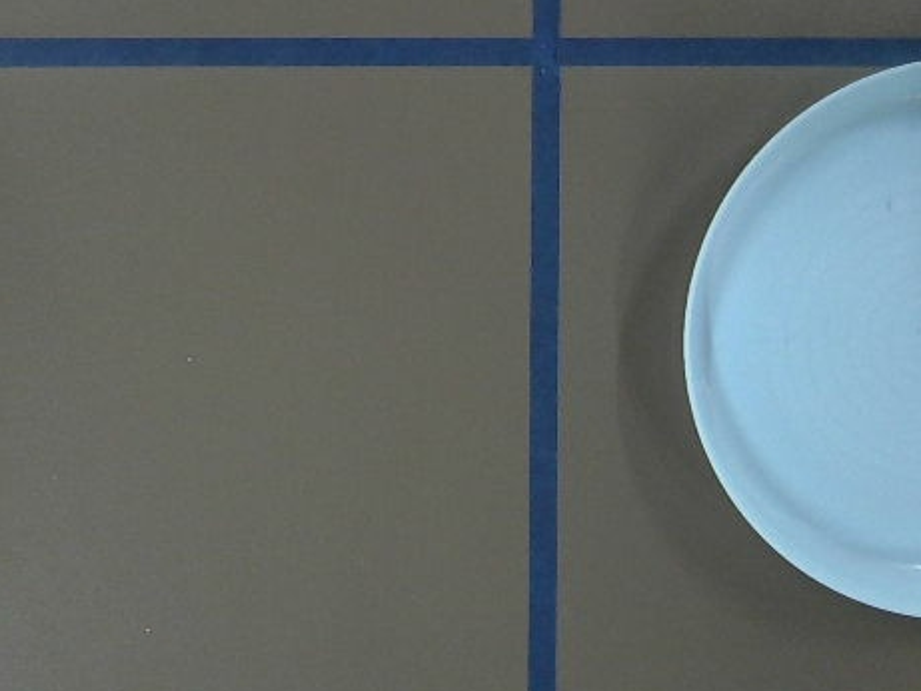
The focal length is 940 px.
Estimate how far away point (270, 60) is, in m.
0.332
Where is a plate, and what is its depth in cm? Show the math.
Position in the image: (846, 318)
Endpoints: (844, 88), (844, 594)
Span in pixels = 594 - 88 = 506 px
Actual span: about 17.4 cm
Depth = focal length * actual span / span in pixels = 940 * 17.4 / 506 = 32.3 cm
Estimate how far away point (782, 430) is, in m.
0.331
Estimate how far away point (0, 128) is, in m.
0.332
